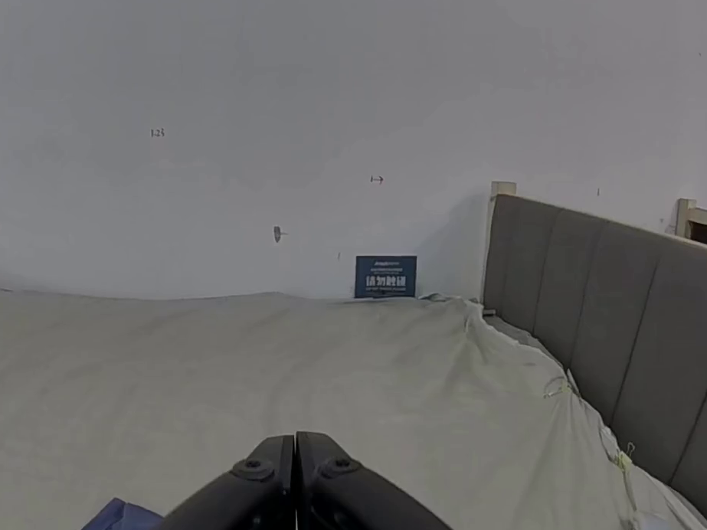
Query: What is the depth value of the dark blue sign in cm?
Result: about 124.1 centimetres
